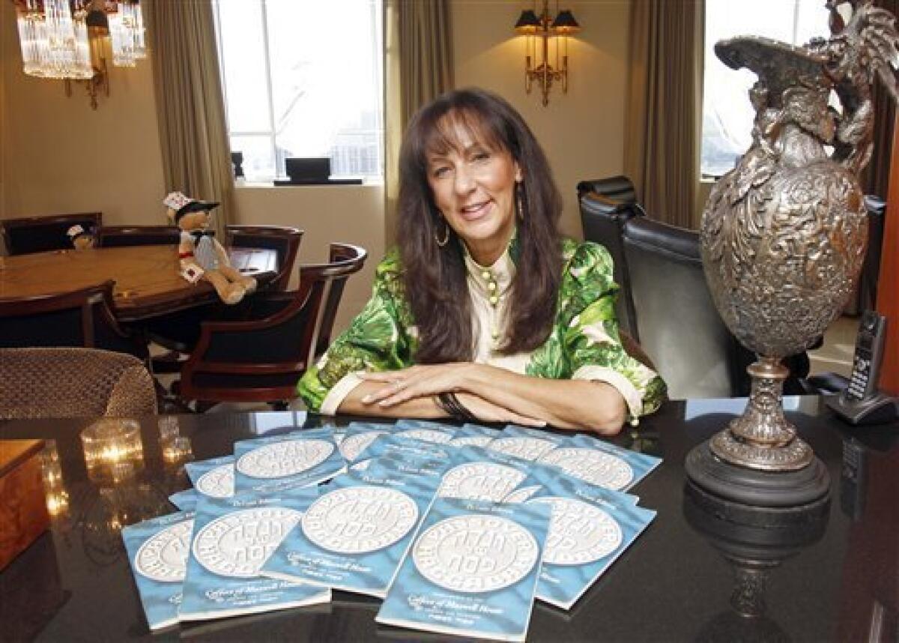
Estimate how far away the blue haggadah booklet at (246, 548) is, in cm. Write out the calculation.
Endpoints: (182, 590), (331, 590)
Physical span ≈ 15.2 cm
Span in the image = 331 - 182 = 149 px
Focal length ≈ 700 px
Depth = focal length · physical span / span in the image = 700 · 15.2 / 149 = 71.4 cm
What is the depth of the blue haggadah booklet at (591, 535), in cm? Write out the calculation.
Endpoints: (565, 477), (565, 610)
Physical span ≈ 14.4 cm
Span in the image = 610 - 477 = 133 px
Depth = focal length · physical span / span in the image = 700 · 14.4 / 133 = 75.8 cm
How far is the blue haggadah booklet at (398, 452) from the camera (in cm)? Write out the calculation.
Endpoints: (364, 447), (450, 460)
Physical span ≈ 11.7 cm
Span in the image = √((450 - 364)² + (460 - 447)²) = 87 px
Depth = focal length · physical span / span in the image = 700 · 11.7 / 87 = 94.1 cm
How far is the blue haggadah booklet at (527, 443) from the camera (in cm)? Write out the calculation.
Endpoints: (494, 438), (557, 447)
Physical span ≈ 9.2 cm
Span in the image = √((557 - 494)² + (447 - 438)²) = 64 px
Depth = focal length · physical span / span in the image = 700 · 9.2 / 64 = 100.6 cm
